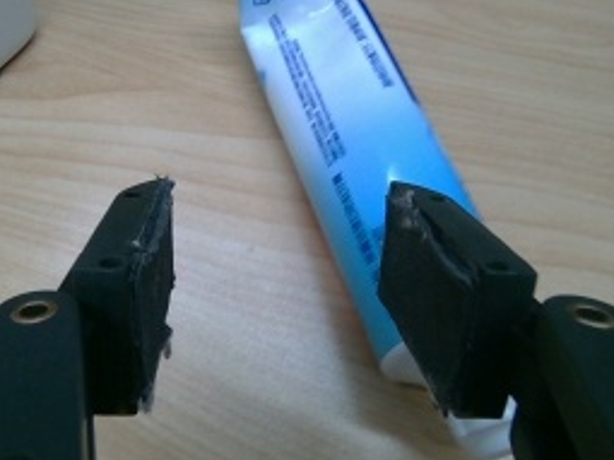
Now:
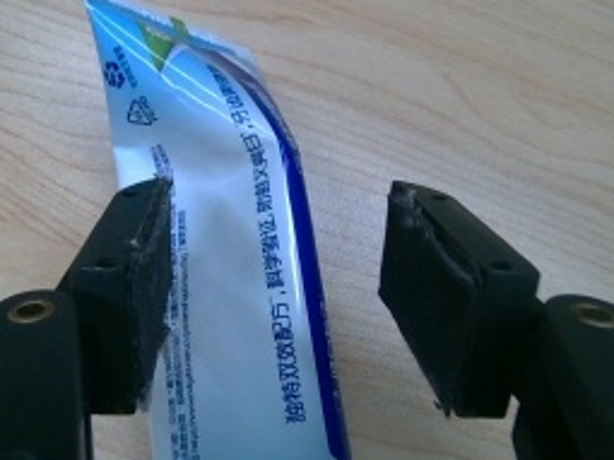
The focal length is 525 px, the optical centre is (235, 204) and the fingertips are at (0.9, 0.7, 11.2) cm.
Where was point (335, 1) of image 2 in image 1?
out of view
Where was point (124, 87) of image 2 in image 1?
out of view
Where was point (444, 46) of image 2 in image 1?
out of view
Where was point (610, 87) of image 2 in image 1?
[547, 9]
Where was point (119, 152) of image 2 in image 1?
[247, 30]
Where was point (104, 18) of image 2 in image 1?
out of view
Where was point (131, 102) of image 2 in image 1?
out of view
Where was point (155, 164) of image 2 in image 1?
[272, 28]
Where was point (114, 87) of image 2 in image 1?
out of view
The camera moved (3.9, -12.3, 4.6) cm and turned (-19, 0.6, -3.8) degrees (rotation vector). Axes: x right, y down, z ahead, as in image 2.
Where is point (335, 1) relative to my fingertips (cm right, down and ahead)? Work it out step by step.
Match in image 1: out of view, so can't triangulate
Estimated depth ≈ 16.9 cm
Right of the camera = (x - centre x) × depth / focal length = (335 - 235) × 16.9 / 525 = 3.2 cm
Down from the camera = (y - centre y) × depth / focal length = (1 - 204) × 16.9 / 525 = -6.5 cm
From the fingertips = (right, down, depth) - fingertips = (3.2, -6.5, 16.9) - (0.9, 0.7, 11.2) = (2.3, -7.2, 5.7) cm
Would closing now pinch that exact spot? no
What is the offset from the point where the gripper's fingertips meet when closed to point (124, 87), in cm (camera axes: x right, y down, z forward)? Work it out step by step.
Match in image 1: out of view, so can't triangulate
Estimated depth ≈ 12.0 cm
Right of the camera = (x - centre x) × depth / focal length = (124 - 235) × 12.0 / 525 = -2.5 cm
Down from the camera = (y - centre y) × depth / focal length = (87 - 204) × 12.0 / 525 = -2.7 cm
From the fingertips = (right, down, depth) - fingertips = (-2.5, -2.7, 12.0) - (0.9, 0.7, 11.2) = (-3.4, -3.4, 0.8) cm
Would closing now pinch that exact spot? no
